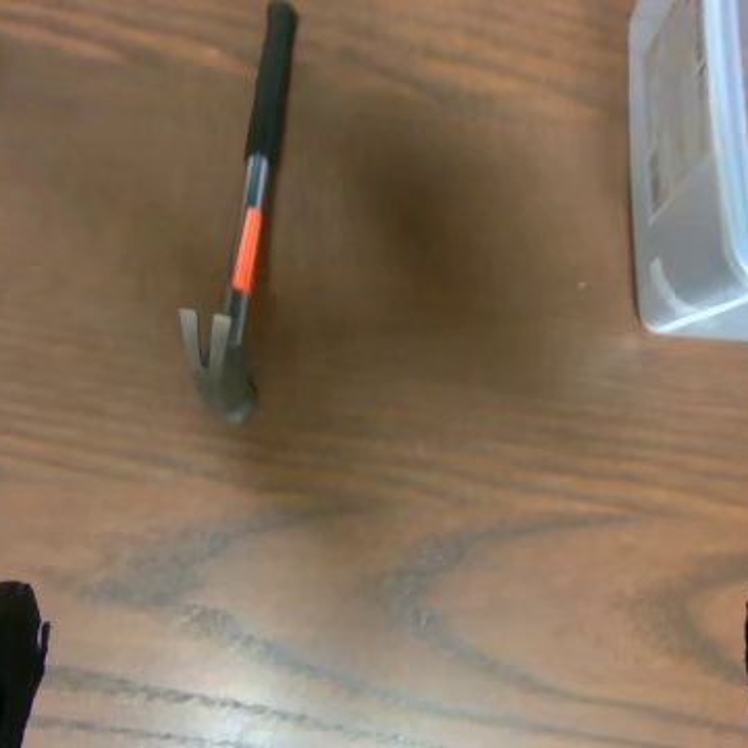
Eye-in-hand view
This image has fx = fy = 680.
<question>how to center the jaws on the black rounded tool handle? left or right, up or down, how much
A: 6.4 centimetres left, 4.2 centimetres down
B: 6.4 centimetres right, 4.2 centimetres down
C: 6.4 centimetres right, 4.2 centimetres up
D: 6.4 centimetres left, 4.2 centimetres up</question>
<answer>D</answer>
<question>how much do we shift the wrist sideways to center the fingers on the long orange-red sticker
A: 6.3 centimetres right
B: 6.3 centimetres left</question>
<answer>B</answer>
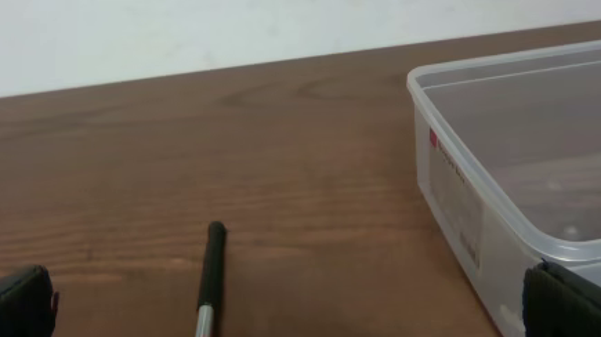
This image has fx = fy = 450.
<question>how much do we shift the wrist sideways to center the fingers on the black rounded tool handle
A: 6.1 centimetres right
B: 6.1 centimetres left</question>
<answer>B</answer>
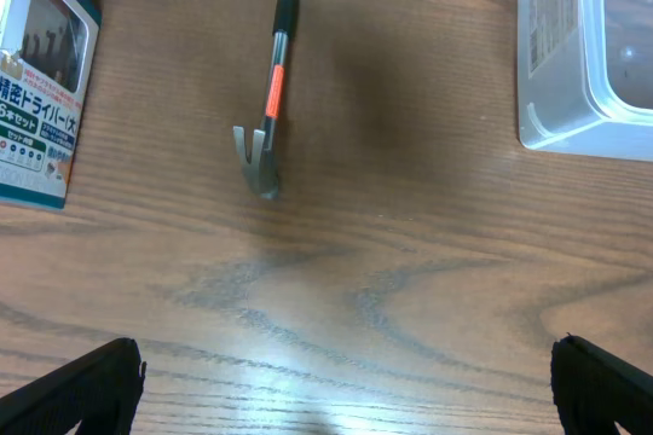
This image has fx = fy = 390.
<question>how much do we shift the wrist sideways to center the fingers on the black rounded tool handle at column 284, row 18
A: 4.8 centimetres right
B: 4.8 centimetres left</question>
<answer>B</answer>
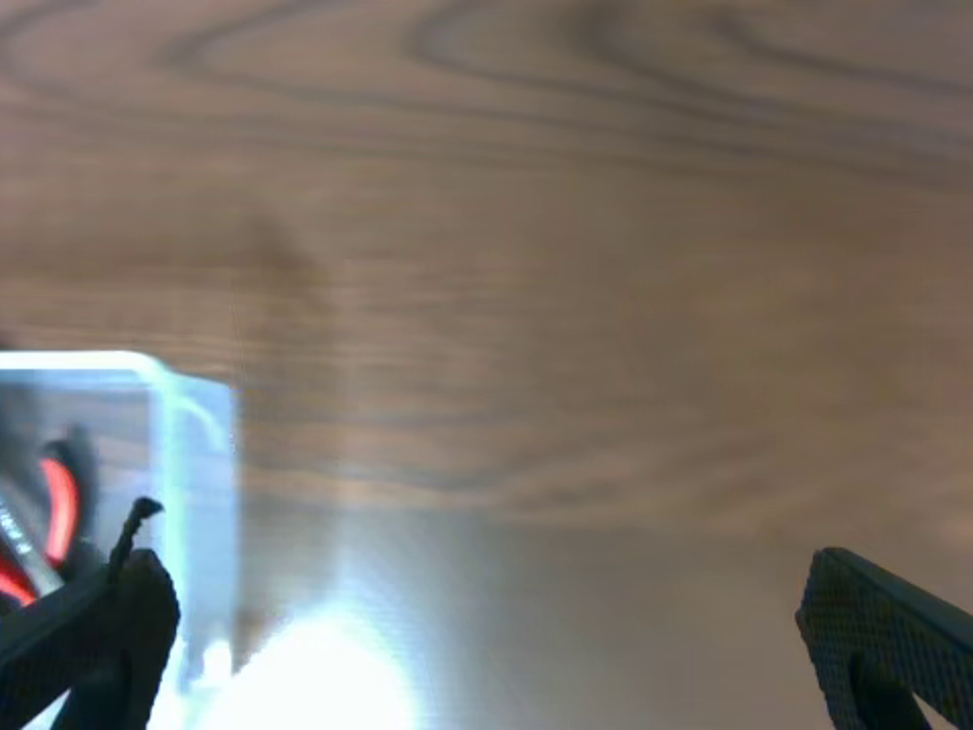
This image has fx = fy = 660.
<question>how much do we shift the wrist sideways to center the fingers on the container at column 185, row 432
A: 16.1 centimetres left
B: 16.1 centimetres right</question>
<answer>A</answer>
